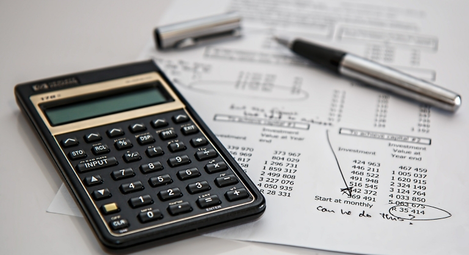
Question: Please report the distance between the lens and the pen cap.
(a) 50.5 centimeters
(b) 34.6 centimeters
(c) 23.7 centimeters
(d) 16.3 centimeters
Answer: a

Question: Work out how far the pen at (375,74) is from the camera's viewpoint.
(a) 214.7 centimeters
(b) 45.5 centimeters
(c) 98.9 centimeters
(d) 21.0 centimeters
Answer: b

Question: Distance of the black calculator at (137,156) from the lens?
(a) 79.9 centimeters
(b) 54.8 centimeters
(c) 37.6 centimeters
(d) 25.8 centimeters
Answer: c

